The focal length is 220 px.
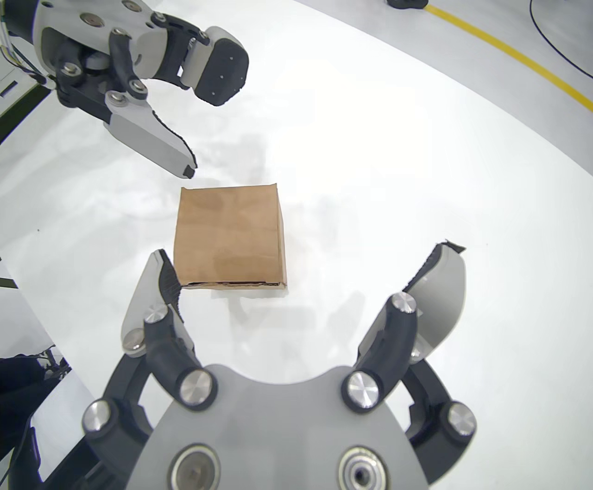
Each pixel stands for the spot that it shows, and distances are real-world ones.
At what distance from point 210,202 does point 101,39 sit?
114mm

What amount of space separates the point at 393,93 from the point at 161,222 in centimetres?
35.3

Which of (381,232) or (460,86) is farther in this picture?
(460,86)

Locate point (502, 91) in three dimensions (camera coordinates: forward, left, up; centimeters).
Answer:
(104.1, -118.7, 81.0)

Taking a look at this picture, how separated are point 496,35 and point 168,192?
6.945 ft

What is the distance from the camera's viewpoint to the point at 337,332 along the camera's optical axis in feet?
0.774

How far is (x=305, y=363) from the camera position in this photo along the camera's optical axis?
23.2 cm

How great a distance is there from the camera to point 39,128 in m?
0.320

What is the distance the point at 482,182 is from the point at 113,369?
1.598 feet

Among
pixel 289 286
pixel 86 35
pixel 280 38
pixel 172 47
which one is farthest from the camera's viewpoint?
pixel 280 38

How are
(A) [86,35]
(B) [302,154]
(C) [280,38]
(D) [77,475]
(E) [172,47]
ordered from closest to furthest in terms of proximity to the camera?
1. (A) [86,35]
2. (E) [172,47]
3. (B) [302,154]
4. (C) [280,38]
5. (D) [77,475]

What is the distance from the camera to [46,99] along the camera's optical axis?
332 mm

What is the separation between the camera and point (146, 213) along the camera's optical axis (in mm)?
278

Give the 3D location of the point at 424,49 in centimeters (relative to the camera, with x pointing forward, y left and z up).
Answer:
(114.5, -81.0, 109.6)

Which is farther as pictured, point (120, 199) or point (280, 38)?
point (280, 38)

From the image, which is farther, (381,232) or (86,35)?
(381,232)

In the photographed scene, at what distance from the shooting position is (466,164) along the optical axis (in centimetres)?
26.2

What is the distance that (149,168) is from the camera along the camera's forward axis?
29.1cm

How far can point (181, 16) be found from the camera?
0.354 meters

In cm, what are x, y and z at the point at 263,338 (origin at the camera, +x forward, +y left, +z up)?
(24.0, 2.2, -10.5)

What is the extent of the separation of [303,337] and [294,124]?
26.4cm

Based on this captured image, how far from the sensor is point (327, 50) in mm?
313

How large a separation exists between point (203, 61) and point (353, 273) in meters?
0.244
